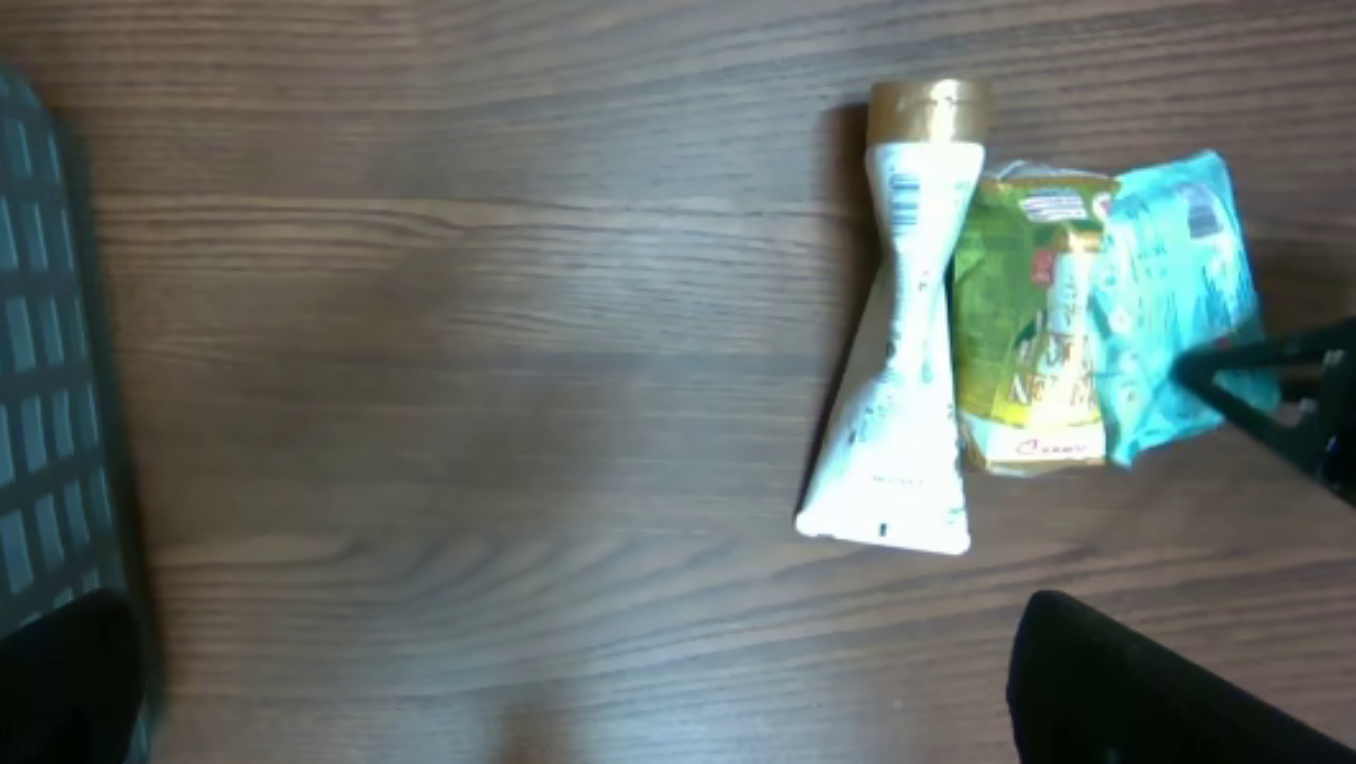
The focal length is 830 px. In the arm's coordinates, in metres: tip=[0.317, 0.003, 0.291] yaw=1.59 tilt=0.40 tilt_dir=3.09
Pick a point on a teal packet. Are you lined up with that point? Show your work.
Teal packet: pixel (1173, 290)
Where the gripper would land: (543, 379)
Gap right in the image ≈ 0.284 m
Gap up in the image ≈ 0.046 m
Image right, in the arm's axes = (cos(yaw), sin(yaw)) = (cos(1.59), sin(1.59)) = (-0.019, 1.000)
Image up, in the arm's axes = (-sin(yaw), cos(yaw)) = (-1.000, -0.019)
Move = gap right * image right + gap up * image up = 0.284 * (-0.019, 1.000) + 0.046 * (-1.000, -0.019) = (-0.051, 0.283) m
Target = tip + move = (0.317, 0.003) + (-0.051, 0.283) = (0.266, 0.286) m
Length of the move = sqrt((-0.051)^2 + 0.283^2) = 0.288 m
Lined up (within 0.02 m)? 0.288 >= 0.02, so no
